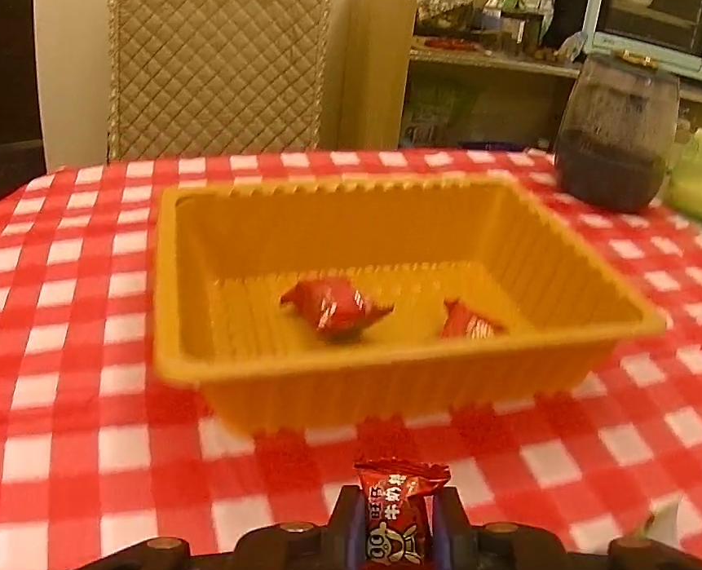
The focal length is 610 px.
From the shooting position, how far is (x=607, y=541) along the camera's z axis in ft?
0.874

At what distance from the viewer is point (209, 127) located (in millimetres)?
1182

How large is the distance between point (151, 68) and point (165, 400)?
37.34 inches

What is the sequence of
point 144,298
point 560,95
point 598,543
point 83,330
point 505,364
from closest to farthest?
point 598,543 < point 505,364 < point 83,330 < point 144,298 < point 560,95

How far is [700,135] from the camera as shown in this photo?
2.114ft

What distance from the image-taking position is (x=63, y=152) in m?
1.363

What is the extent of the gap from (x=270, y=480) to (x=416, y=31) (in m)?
1.145

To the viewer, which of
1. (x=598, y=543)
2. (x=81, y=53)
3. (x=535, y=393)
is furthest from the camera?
(x=81, y=53)

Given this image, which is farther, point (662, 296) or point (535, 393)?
point (662, 296)

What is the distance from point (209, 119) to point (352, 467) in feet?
3.325

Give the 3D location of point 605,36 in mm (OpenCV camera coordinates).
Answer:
(546, -566, 1186)

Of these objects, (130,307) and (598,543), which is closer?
(598,543)

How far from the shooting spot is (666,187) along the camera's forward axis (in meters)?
0.689

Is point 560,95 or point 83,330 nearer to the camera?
point 83,330

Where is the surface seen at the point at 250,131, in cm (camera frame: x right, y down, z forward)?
(-20.7, -31.5, 120.9)

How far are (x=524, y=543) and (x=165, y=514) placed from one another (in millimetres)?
221

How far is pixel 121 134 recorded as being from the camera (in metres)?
1.128

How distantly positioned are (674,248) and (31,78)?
116.79 inches

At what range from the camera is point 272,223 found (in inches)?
17.31

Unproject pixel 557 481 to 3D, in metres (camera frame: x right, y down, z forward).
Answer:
(0.110, 0.104, 0.300)

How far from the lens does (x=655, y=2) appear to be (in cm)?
118.7

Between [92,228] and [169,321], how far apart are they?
0.845ft

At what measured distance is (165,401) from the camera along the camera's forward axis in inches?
12.94
